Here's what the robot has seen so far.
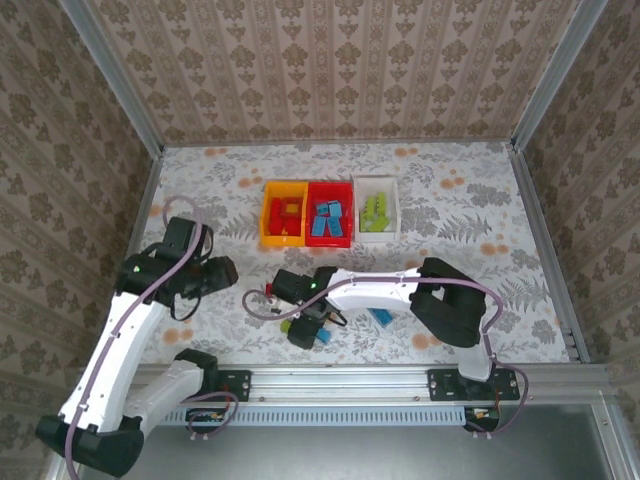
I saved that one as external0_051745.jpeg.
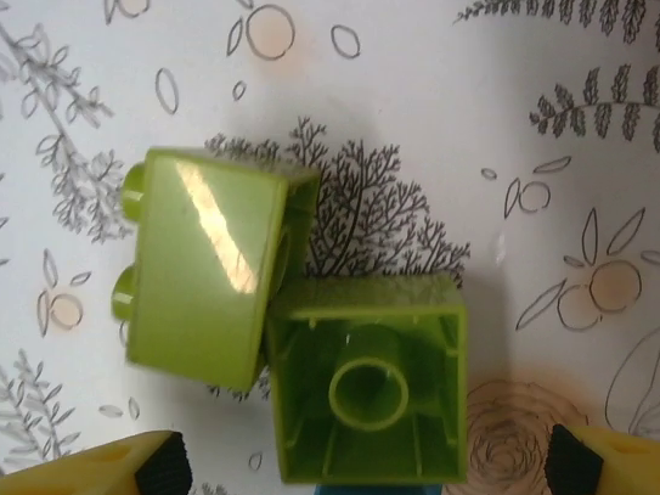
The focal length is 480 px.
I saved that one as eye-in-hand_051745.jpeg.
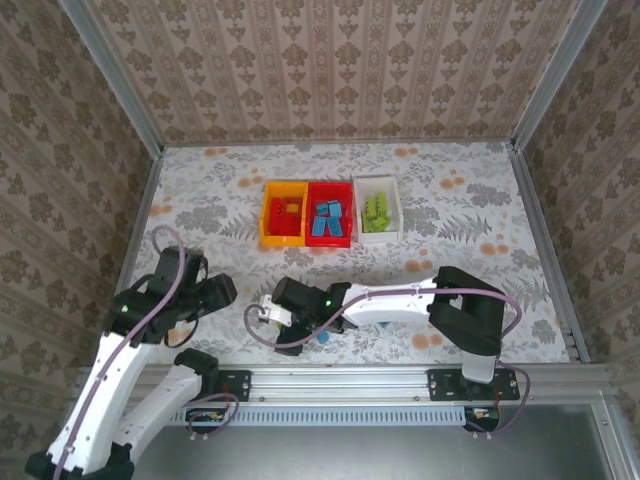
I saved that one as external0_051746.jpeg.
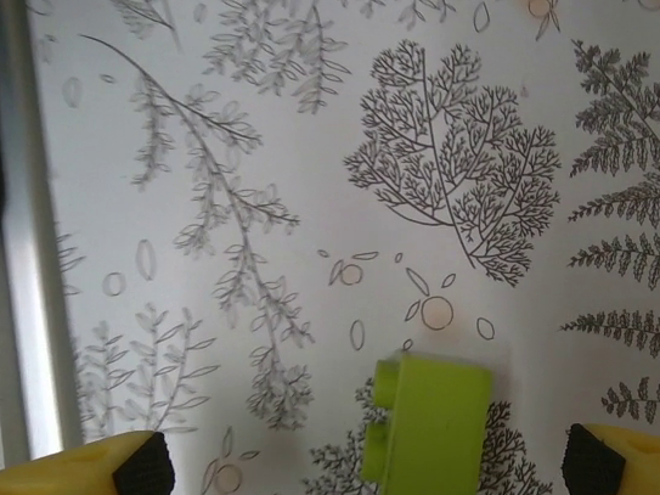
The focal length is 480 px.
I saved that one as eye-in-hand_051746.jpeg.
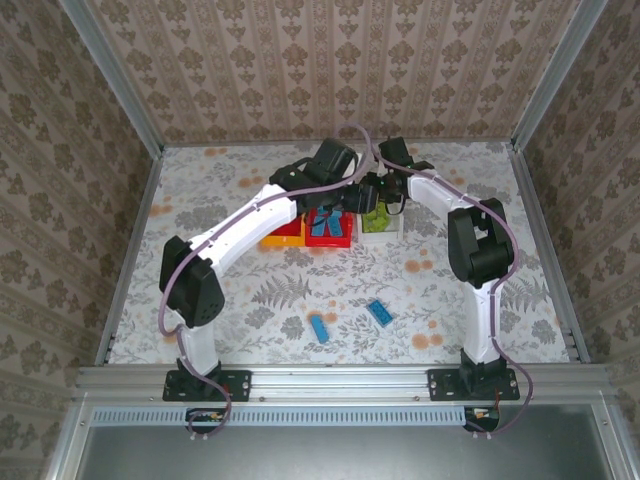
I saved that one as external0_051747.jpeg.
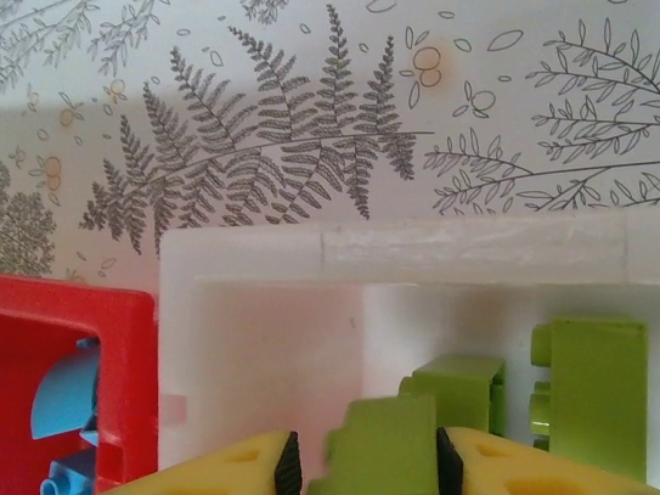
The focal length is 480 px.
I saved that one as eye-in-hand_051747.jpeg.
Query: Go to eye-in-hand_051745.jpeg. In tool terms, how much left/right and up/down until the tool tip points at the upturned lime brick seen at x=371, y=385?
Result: 0.001m to the right, then 0.015m up
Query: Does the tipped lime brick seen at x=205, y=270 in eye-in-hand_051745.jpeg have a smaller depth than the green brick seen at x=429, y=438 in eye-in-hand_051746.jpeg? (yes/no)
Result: yes
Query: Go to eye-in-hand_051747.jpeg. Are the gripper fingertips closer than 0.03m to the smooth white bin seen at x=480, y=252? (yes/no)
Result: no
